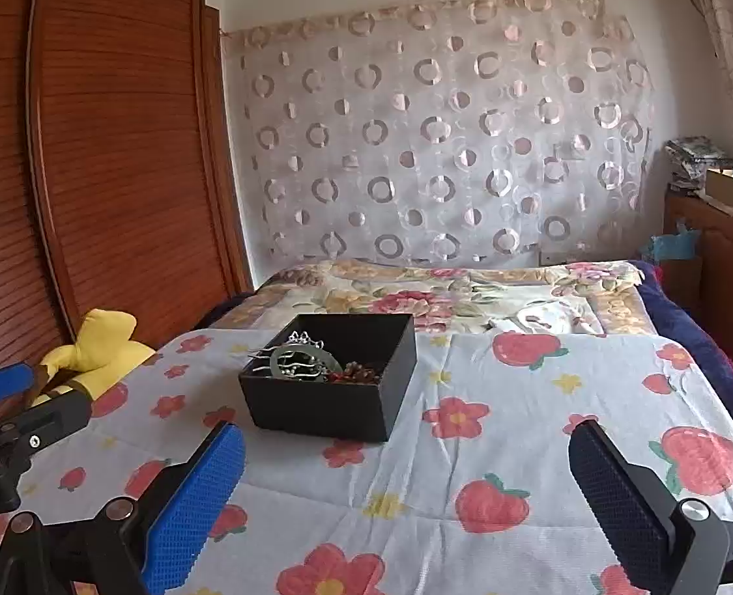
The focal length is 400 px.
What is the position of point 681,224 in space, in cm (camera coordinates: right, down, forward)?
(157.2, -39.5, 154.0)

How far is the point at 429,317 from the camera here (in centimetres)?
114.4

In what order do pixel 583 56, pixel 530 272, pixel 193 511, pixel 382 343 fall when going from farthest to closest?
1. pixel 583 56
2. pixel 530 272
3. pixel 382 343
4. pixel 193 511

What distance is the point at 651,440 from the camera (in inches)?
9.49

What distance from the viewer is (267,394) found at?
0.32 metres

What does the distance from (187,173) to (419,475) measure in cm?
127.5

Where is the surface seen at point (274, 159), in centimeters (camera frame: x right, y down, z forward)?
(-55.1, -81.1, 222.6)

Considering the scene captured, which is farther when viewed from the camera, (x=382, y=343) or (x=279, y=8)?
(x=279, y=8)

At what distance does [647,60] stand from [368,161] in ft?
5.52

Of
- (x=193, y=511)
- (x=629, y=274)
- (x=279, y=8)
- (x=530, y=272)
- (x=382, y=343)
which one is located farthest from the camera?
(x=279, y=8)

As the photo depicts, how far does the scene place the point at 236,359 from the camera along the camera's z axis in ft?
1.57

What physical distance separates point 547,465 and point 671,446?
107 millimetres

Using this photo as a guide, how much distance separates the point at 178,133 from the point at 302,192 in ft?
3.76

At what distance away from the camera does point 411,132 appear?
1991 mm

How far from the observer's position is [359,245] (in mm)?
2293

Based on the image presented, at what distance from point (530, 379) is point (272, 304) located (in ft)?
3.42

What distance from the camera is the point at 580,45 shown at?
155.5cm

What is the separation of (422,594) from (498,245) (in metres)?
2.08

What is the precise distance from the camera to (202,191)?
1296mm

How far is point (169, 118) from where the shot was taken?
1094mm

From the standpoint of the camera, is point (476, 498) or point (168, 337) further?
point (168, 337)

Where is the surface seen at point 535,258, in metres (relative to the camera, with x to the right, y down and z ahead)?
(0.924, -0.220, 2.060)

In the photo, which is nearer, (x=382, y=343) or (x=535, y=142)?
(x=382, y=343)
